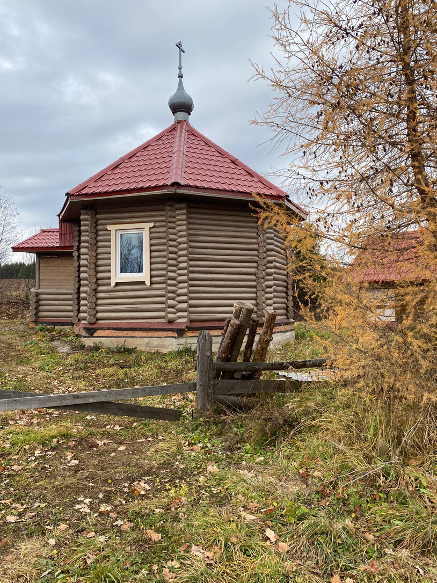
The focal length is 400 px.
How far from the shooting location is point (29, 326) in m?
16.6

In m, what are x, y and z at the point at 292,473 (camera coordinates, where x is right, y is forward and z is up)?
(0.71, 3.84, -1.75)

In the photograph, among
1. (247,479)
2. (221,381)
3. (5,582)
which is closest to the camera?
(5,582)

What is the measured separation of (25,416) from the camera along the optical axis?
20.8 ft

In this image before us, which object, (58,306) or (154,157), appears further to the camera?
(58,306)

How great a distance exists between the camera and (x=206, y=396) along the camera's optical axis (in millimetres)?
5372

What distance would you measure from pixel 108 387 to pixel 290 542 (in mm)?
5465

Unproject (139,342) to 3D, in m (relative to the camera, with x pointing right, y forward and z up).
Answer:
(-2.10, 10.66, -1.36)

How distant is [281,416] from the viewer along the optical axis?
4794mm

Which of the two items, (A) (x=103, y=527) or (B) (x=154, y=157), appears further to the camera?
(B) (x=154, y=157)

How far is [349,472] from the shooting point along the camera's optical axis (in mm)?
3590

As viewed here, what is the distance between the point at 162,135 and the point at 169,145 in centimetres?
89

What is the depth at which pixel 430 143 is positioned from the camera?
381 cm

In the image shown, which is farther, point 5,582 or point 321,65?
point 321,65

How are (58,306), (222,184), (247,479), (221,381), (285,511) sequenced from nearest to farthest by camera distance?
1. (285,511)
2. (247,479)
3. (221,381)
4. (222,184)
5. (58,306)

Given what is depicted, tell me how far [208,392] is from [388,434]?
2.38 m

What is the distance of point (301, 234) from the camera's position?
412cm

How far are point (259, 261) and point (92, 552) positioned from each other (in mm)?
9106

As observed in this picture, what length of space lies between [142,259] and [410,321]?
26.9ft

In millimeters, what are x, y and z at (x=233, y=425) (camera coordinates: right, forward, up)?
(193, 5217, -1743)

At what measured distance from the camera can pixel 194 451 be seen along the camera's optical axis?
4846 millimetres

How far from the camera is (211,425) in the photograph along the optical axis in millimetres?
5303

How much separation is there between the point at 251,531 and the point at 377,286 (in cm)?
264
